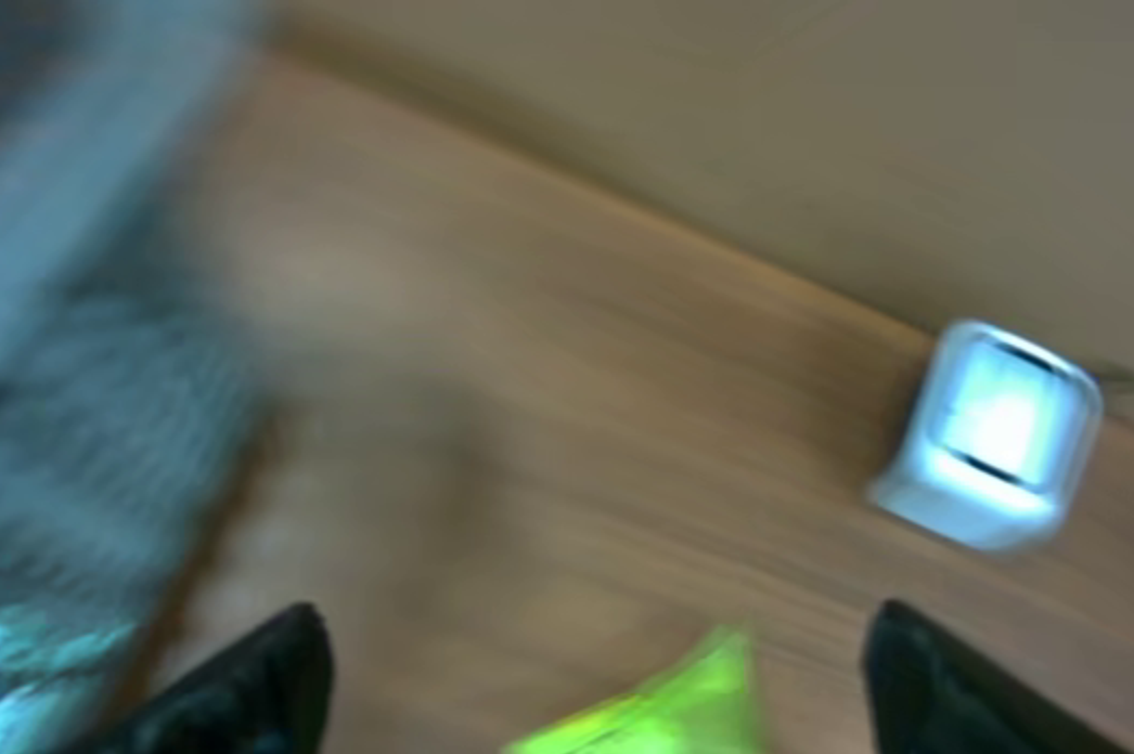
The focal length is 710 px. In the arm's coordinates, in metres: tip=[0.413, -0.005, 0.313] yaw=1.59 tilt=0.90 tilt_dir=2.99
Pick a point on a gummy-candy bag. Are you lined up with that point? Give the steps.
Gummy-candy bag: at (671, 733)
Going straight down, the gripper lands at: (474, 690)
Offset right in the picture ≈ 0.103 m
Offset up in the picture ≈ -0.021 m
Picture right, in the arm's axes = (cos(yaw), sin(yaw)) = (cos(1.59), sin(1.59)) = (-0.019, 1.000)
Picture up, in the arm's axes = (-sin(yaw), cos(yaw)) = (-1.000, -0.019)
Move = offset right × picture right + offset up × picture up = 0.103 × (-0.019, 1.000) + (-0.021) × (-1.000, -0.019) = (0.019, 0.103) m
Goal = tip + move = (0.413, -0.005) + (0.019, 0.103) = (0.432, 0.098) m
Distance to move = √(0.019² + 0.103²) = 0.105 m
Lined up (within 0.02 m)? 0.105 ≥ 0.02, so no
